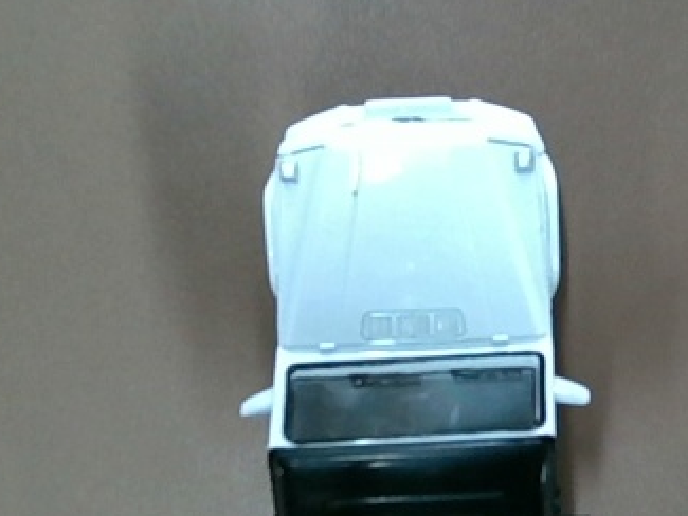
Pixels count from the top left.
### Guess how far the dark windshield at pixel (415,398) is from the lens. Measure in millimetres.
128 mm

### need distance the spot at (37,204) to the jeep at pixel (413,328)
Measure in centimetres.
8.7 cm

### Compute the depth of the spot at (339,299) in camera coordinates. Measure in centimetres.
13.4 cm

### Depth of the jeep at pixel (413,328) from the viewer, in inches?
5.2 in

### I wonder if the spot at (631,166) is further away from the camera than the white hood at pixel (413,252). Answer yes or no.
Yes

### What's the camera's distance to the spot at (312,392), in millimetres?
130 mm

